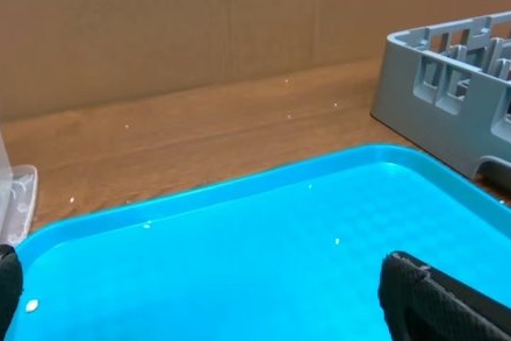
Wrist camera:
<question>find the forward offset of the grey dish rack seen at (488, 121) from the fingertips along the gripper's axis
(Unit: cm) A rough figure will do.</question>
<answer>24cm</answer>
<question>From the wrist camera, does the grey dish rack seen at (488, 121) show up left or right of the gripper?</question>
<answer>right</answer>
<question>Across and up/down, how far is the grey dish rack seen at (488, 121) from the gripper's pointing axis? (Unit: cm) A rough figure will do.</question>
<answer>right 26cm; down 7cm</answer>
